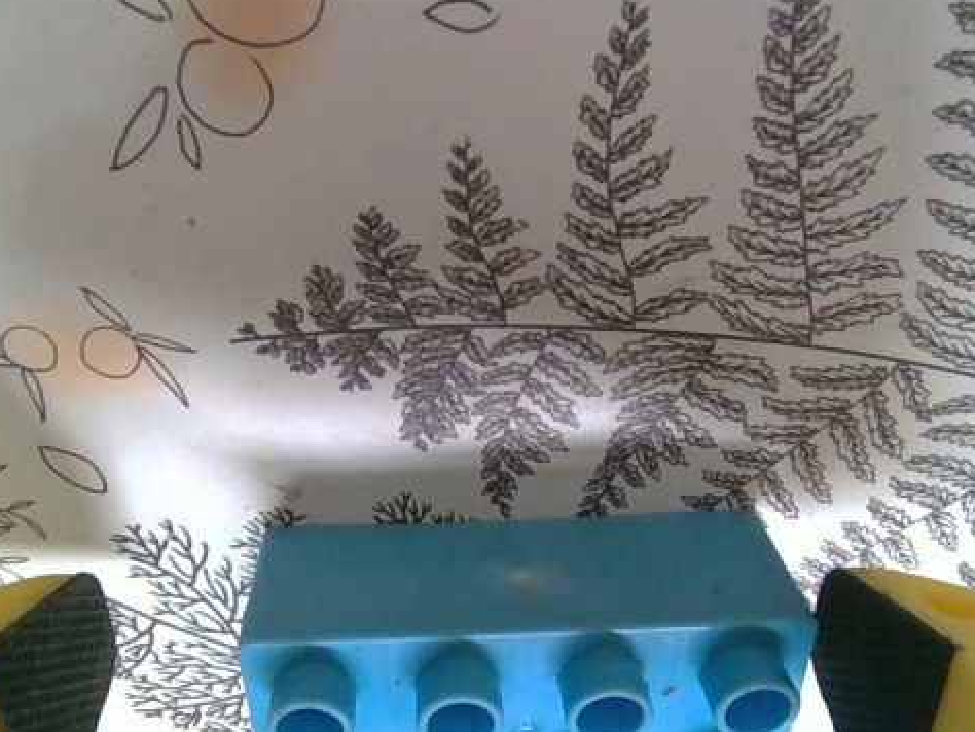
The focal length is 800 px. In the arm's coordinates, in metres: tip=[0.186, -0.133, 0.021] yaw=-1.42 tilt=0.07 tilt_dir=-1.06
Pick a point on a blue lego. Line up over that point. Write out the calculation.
Blue lego: at (614, 663)
Going straight down, the gripper lands at: (460, 608)
Gap right in the picture ~ 0.016 m
Gap up in the picture ~ -0.001 m
Picture right, in the arm's axes = (cos(yaw), sin(yaw)) = (cos(-1.42), sin(-1.42)) = (0.150, -0.989)
Picture up, in the arm's axes = (-sin(yaw), cos(yaw)) = (0.989, 0.150)
Move = gap right * picture right + gap up * picture up = 0.016 * (0.150, -0.989) + (-0.001) * (0.989, 0.150) = (0.001, -0.016) m
Target = tip + move = (0.186, -0.133) + (0.001, -0.016) = (0.187, -0.149) m
Length of the move = sqrt(0.001**2 + (-0.016)**2) = 0.016 m
Lined up already (within 0.02 m)? 0.016 < 0.02, so yes
